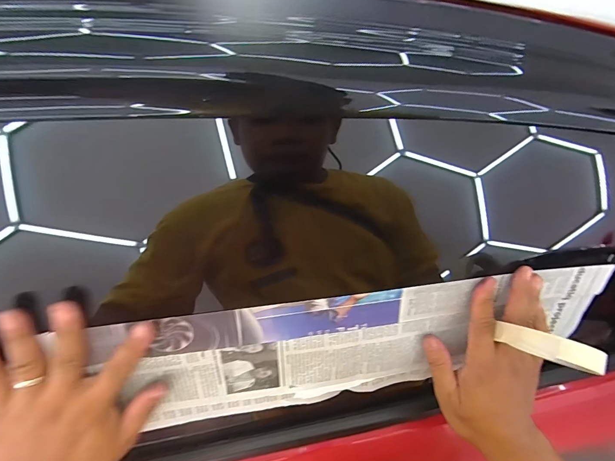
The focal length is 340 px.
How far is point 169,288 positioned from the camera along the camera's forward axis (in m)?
0.563

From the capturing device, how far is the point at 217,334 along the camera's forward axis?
310 mm

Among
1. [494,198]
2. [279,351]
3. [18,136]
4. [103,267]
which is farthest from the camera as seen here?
[494,198]

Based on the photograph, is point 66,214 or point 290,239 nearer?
point 290,239

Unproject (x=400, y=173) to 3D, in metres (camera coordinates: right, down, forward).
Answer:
(0.445, -0.271, 1.606)

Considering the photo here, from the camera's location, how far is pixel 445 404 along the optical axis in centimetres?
34.5

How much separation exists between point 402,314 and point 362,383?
101mm

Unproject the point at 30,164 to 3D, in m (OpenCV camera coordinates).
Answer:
(-0.952, -0.228, 1.209)

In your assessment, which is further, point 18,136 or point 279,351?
point 18,136

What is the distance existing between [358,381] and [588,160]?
187.0 centimetres

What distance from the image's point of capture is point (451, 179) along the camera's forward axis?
64.16 inches

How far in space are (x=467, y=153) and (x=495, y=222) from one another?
23.00 inches

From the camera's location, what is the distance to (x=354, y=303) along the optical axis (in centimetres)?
31.8

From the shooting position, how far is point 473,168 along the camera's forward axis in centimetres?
162.9

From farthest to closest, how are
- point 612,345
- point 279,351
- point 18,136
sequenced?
point 18,136 > point 612,345 > point 279,351

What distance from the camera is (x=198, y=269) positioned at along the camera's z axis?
565 mm

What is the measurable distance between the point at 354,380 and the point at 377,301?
4.27 inches

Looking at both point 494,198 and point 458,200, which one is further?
point 494,198

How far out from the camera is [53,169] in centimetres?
124.5

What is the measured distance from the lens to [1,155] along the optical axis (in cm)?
117.1

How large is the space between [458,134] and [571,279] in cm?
136.0

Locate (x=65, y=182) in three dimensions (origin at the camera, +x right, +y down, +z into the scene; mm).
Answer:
(-876, -176, 1268)

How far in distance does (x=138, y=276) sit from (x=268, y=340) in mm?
348
